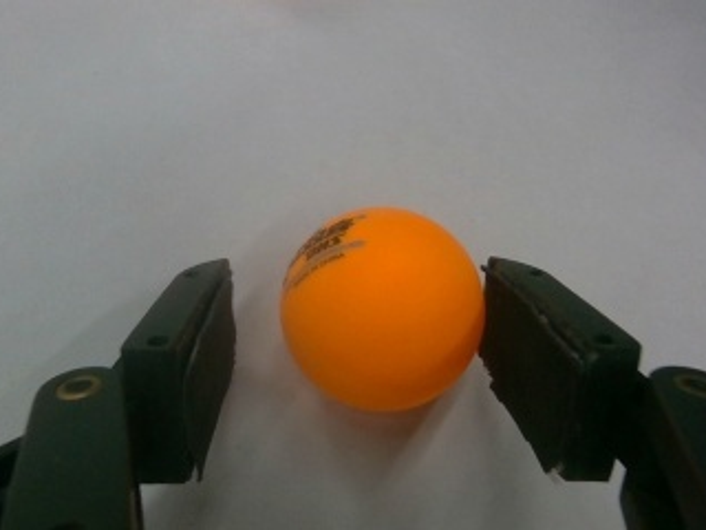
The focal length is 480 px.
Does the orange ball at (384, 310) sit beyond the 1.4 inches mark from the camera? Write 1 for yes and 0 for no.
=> 1
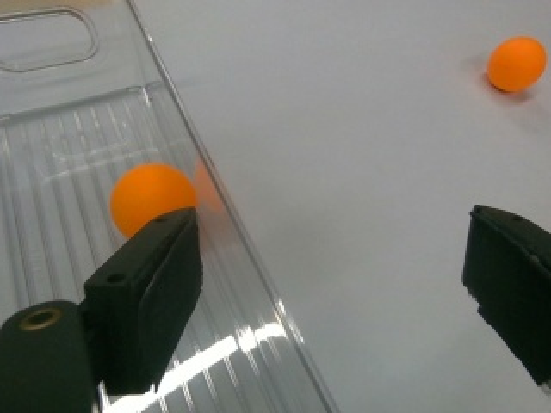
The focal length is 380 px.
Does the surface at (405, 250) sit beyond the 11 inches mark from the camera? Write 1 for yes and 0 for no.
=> 0
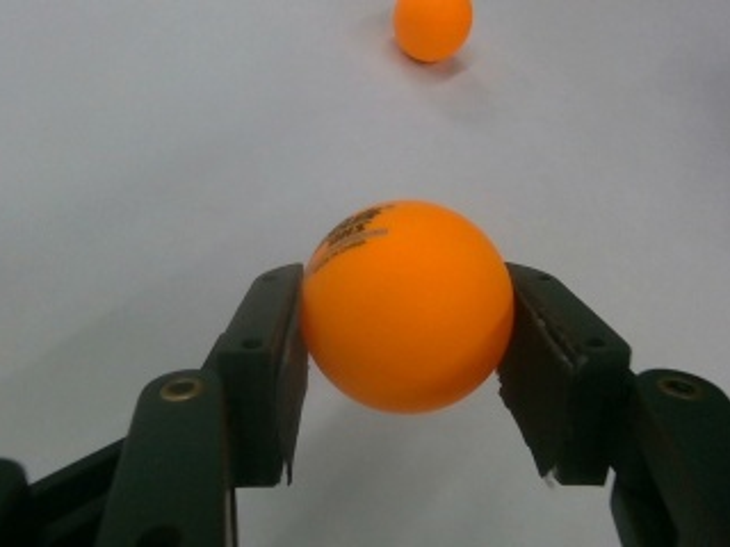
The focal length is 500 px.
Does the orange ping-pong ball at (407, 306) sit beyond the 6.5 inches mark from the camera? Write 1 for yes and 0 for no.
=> 0
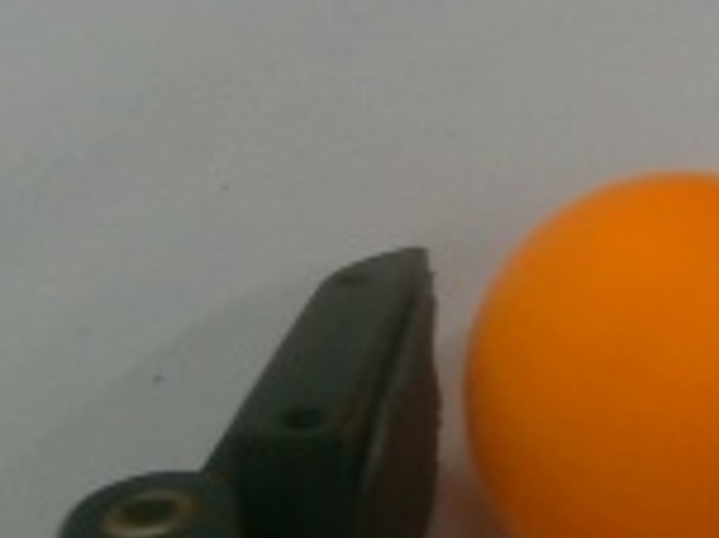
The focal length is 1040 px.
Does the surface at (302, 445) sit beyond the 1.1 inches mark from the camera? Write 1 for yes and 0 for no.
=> 1
